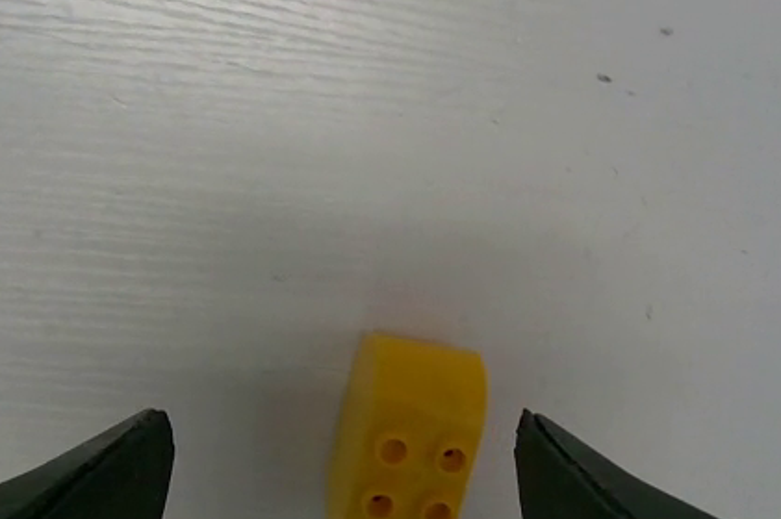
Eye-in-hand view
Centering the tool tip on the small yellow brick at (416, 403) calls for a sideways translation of 1.7 centimetres to the right.
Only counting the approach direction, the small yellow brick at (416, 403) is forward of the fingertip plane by 2.8 centimetres.
